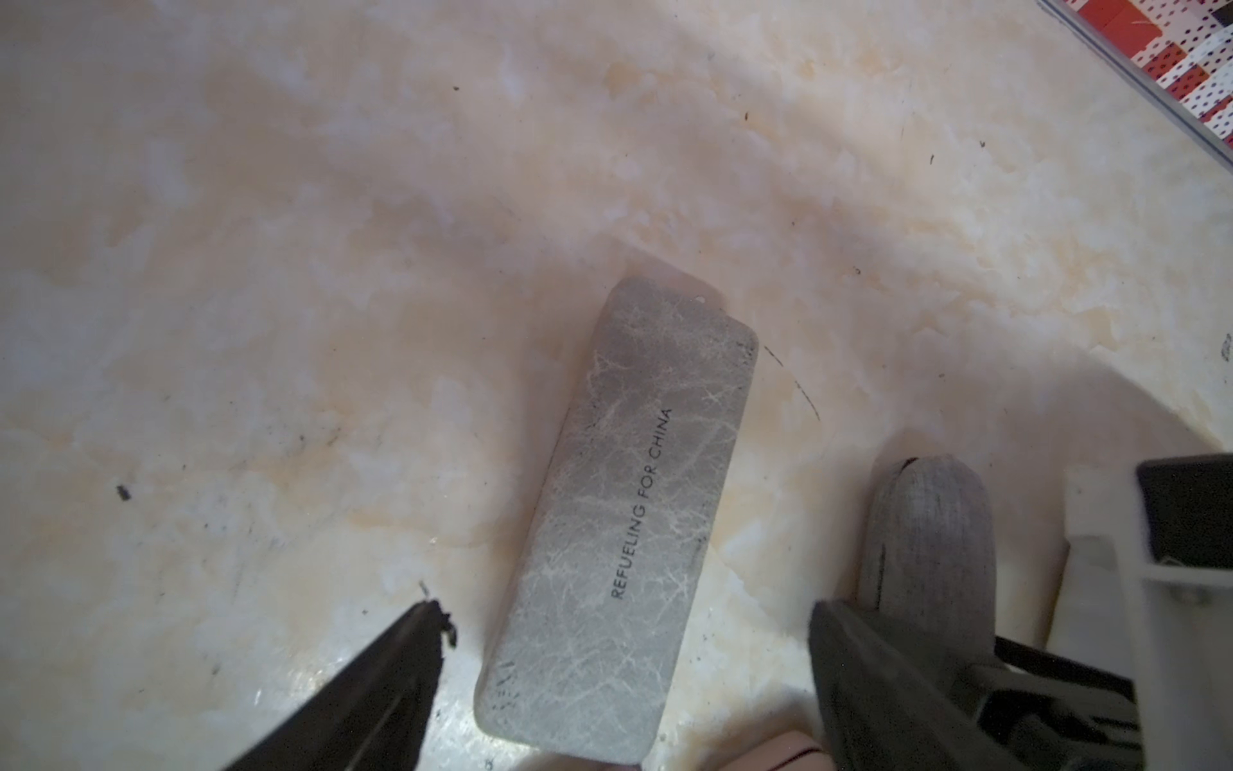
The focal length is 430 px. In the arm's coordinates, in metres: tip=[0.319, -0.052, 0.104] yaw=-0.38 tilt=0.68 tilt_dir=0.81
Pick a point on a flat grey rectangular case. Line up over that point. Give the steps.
Flat grey rectangular case: pixel (627, 508)
Spot straight below the gripper: (572, 563)
Error right in the image ~ 0.019 m
Error up in the image ~ 0.016 m
Image right, in the arm's axes = (cos(yaw), sin(yaw)) = (cos(-0.38), sin(-0.38)) = (0.929, -0.371)
Image up, in the arm's axes = (-sin(yaw), cos(yaw)) = (0.371, 0.929)
Move = error right * image right + error up * image up = 0.019 * (0.929, -0.371) + 0.016 * (0.371, 0.929) = (0.024, 0.008) m
Goal = tip + move = (0.319, -0.052) + (0.024, 0.008) = (0.343, -0.044) m
Distance to move = sqrt(0.024**2 + 0.008**2) = 0.025 m
Lined up to begin with (within 0.02 m)? 0.025 >= 0.02, so no
